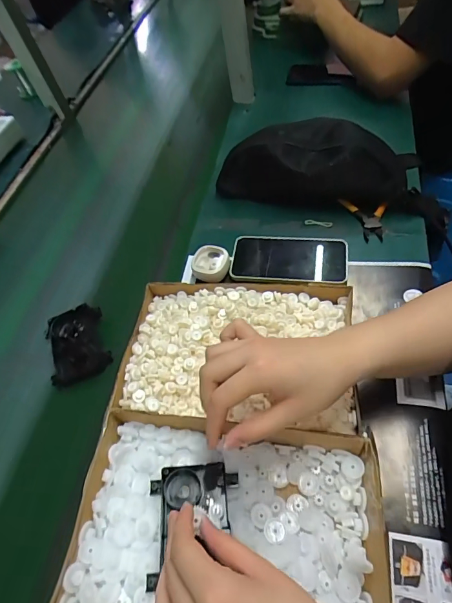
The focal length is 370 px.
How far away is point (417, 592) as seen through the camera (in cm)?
31.3

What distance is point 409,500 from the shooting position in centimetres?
35.1

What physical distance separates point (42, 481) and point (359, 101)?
0.96 metres

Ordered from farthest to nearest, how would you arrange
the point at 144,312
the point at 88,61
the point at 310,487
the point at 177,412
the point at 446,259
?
the point at 88,61, the point at 446,259, the point at 144,312, the point at 177,412, the point at 310,487

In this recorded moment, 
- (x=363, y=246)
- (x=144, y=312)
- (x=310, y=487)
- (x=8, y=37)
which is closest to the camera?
(x=310, y=487)

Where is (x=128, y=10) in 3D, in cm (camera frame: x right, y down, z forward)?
(-26.0, -77.9, 99.2)

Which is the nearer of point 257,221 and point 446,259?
point 257,221

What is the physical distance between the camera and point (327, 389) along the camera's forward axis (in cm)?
29.7

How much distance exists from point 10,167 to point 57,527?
2.313 ft

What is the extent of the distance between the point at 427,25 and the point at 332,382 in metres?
0.61

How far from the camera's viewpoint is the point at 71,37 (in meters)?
1.10

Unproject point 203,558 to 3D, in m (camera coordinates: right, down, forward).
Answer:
(-0.014, 0.164, 0.237)

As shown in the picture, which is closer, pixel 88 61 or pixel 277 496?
pixel 277 496

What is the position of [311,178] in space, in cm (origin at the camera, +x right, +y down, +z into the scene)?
(12.3, -17.7, 53.4)

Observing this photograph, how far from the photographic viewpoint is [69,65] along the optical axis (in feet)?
3.83

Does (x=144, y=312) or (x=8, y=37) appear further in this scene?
(x=8, y=37)

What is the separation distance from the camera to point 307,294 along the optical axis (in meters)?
0.45

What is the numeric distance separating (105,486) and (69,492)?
19.09 inches

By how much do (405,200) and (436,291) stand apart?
20.2 cm

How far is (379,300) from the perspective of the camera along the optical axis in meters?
0.47

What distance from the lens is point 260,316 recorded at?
43.8 centimetres

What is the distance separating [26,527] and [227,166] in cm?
74.8

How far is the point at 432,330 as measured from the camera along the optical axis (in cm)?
32.6
